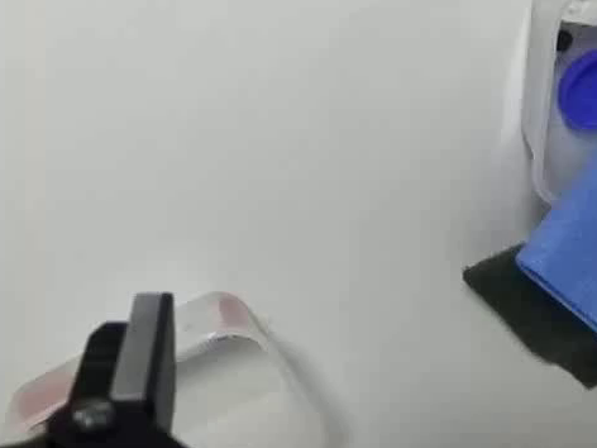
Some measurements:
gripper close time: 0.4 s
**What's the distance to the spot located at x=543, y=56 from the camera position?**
16.8 inches.

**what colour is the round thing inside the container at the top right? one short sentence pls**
The round thing is blue.

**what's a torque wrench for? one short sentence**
It tightens a bolt or nut to a set torque.

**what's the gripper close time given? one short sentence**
The gripper close time is 0.4 s.

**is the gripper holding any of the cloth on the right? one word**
No

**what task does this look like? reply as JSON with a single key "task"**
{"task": "moving or sorting small items between plastic containers, by the look of it"}

